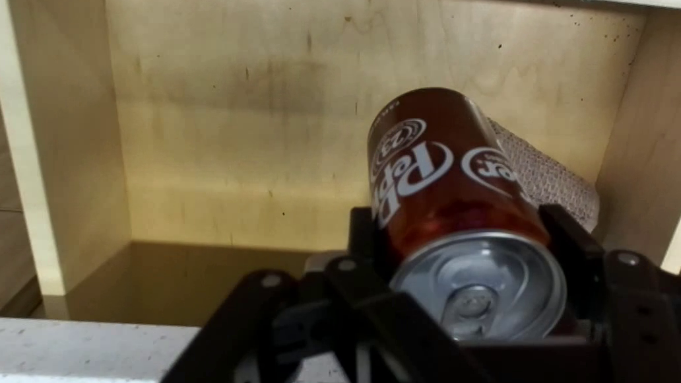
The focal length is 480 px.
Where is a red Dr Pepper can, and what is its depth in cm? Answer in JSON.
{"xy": [462, 237], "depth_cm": 13.2}
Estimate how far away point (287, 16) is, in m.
0.299
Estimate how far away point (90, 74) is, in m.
0.291
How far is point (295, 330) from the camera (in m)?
0.116
